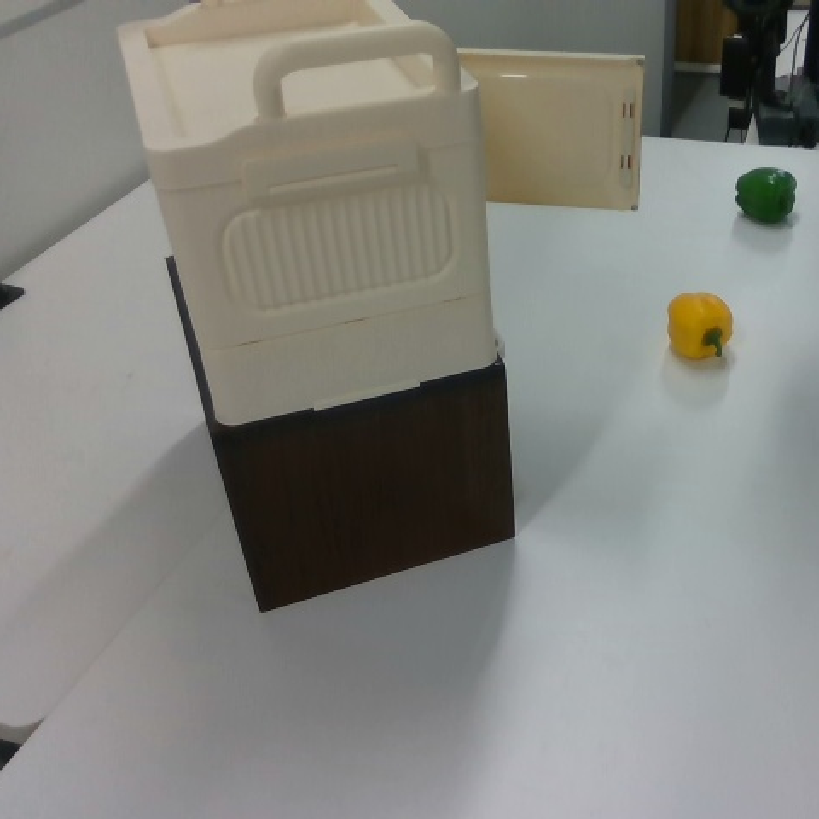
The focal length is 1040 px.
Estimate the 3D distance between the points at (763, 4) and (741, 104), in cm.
10.0
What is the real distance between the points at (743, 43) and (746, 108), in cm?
7.9
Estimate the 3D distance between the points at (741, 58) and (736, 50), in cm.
1.0
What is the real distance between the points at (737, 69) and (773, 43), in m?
0.099
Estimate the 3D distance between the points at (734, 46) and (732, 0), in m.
0.049
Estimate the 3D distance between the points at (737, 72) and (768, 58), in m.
0.121
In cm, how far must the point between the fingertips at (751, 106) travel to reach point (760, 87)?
4.3
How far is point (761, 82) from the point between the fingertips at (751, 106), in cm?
4.4
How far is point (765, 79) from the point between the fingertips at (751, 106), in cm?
4.5
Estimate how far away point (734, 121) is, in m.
1.098
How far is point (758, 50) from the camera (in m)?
1.068
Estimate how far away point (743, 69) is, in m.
1.040
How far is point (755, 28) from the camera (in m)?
1.044
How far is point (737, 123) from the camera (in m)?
1.098
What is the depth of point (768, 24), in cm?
107.8
